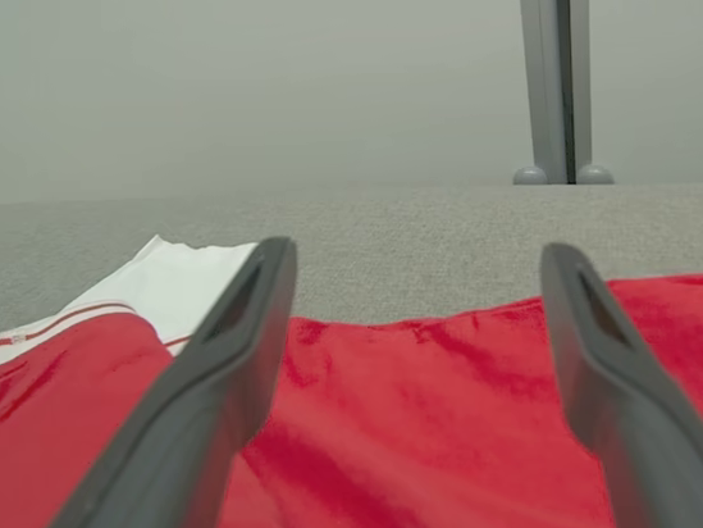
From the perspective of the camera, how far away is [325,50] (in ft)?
2.295

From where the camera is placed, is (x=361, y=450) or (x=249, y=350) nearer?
(x=249, y=350)

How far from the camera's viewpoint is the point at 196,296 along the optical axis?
337mm

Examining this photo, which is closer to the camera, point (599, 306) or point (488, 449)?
point (599, 306)

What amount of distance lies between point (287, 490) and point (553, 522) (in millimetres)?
83

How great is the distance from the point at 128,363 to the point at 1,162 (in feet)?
2.971

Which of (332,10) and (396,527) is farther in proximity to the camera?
(332,10)

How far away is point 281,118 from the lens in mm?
773

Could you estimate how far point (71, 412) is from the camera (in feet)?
0.750

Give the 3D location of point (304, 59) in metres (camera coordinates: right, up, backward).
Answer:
(-0.054, 0.235, -0.715)

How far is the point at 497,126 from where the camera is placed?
0.674 m

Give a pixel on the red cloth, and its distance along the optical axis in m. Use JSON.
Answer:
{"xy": [479, 437], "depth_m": 0.216}

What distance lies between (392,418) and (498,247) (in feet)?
0.443

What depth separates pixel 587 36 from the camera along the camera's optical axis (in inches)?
23.02

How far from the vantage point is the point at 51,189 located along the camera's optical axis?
3.291 ft

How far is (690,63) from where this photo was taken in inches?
22.06

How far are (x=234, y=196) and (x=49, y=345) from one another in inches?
9.70

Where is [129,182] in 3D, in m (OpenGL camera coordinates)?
(-0.315, 0.118, -0.929)
